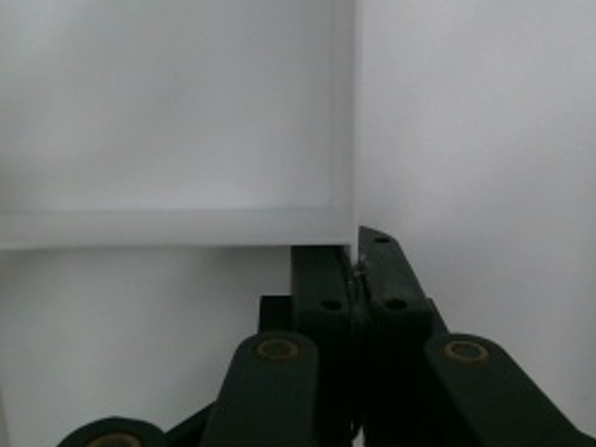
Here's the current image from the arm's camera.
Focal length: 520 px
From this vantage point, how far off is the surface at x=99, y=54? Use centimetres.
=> 10.1
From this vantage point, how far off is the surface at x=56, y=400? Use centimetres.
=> 11.6
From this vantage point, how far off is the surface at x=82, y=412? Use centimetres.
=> 11.7
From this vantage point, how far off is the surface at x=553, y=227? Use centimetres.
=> 11.2
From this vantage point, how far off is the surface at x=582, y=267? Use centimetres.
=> 11.4
